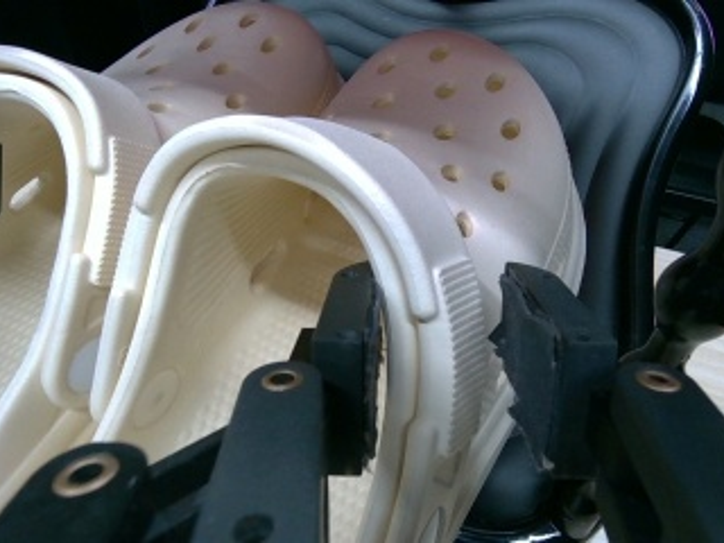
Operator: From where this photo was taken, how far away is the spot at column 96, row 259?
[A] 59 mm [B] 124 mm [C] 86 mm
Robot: B
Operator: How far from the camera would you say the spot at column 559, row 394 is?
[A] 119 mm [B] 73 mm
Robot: B
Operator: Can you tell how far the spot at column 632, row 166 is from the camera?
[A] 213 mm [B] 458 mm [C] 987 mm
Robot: A
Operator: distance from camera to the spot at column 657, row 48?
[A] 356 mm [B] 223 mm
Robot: B
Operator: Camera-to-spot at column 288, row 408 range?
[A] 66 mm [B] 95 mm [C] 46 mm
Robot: A
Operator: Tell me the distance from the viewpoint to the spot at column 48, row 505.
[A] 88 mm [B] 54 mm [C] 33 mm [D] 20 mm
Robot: B
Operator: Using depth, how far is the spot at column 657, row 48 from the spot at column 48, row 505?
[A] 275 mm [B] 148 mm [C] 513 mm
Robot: A
